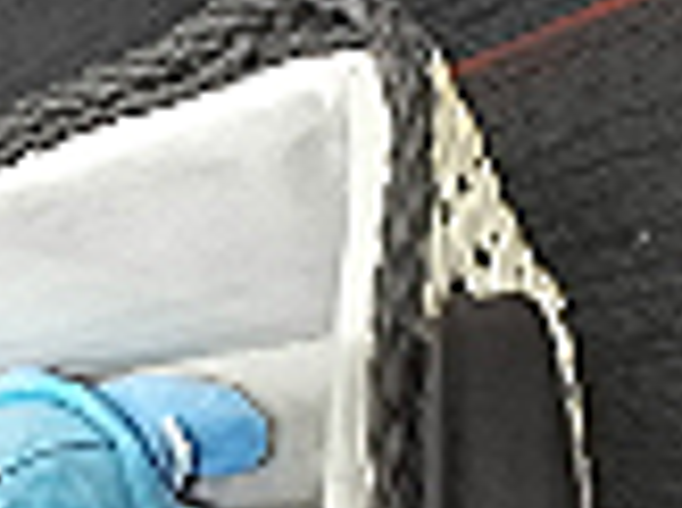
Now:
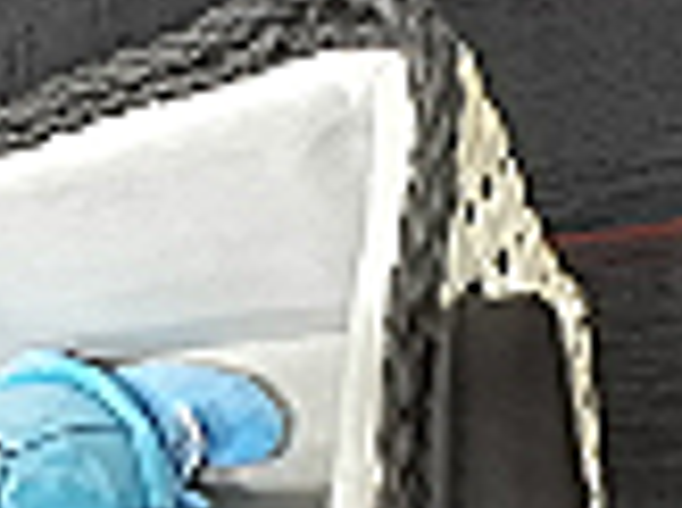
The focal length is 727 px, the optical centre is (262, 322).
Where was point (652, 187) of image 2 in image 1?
out of view
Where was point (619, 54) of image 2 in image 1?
out of view
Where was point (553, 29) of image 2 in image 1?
out of view
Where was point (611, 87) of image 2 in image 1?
out of view
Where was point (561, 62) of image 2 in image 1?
out of view
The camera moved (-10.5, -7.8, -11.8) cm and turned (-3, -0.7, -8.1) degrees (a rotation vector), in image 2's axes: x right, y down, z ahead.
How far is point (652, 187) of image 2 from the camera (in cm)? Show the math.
Same point in image 1: out of view, so can't triangulate
Estimated depth ≈ 47.6 cm
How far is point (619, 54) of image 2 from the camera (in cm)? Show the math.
Same point in image 1: out of view, so can't triangulate
Estimated depth ≈ 50.5 cm
